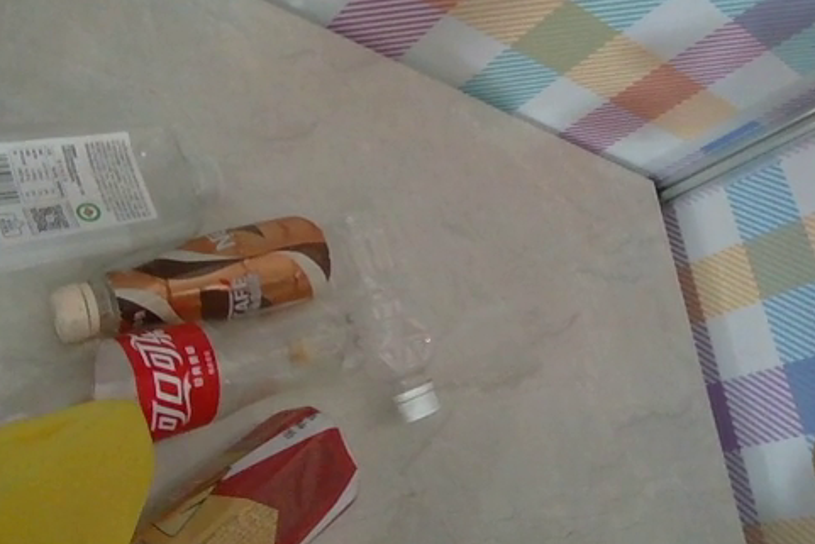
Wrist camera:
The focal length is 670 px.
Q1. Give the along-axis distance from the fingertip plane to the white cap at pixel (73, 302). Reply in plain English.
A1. Looking down the gripper's axis, the fingertips are behind the white cap at pixel (73, 302) by 236 millimetres.

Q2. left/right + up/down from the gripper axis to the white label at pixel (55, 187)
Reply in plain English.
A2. To line the gripper up with the white label at pixel (55, 187) in its own frame, it should move 237 millimetres to the left and 93 millimetres down.

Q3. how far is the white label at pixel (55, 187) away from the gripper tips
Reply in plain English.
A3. The white label at pixel (55, 187) sits 367 millimetres from the gripper's fingertips.

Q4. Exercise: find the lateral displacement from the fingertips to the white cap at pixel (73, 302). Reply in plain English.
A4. With respect to the gripper tips, the lateral displacement of the white cap at pixel (73, 302) is 227 millimetres to the left.

